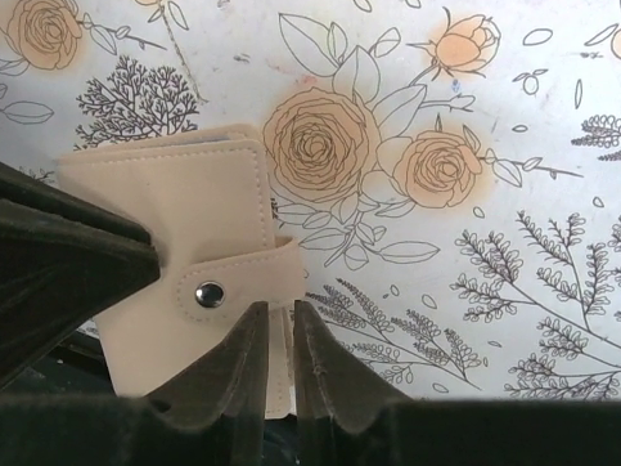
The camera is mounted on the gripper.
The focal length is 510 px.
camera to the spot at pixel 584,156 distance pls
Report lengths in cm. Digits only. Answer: 16.6
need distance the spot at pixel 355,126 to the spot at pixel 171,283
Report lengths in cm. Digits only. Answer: 8.5
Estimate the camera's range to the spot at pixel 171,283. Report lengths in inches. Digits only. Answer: 7.1
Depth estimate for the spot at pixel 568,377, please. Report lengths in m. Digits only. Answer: 0.189
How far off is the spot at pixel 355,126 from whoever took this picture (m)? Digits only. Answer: 0.173
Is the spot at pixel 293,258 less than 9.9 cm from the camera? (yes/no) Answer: No
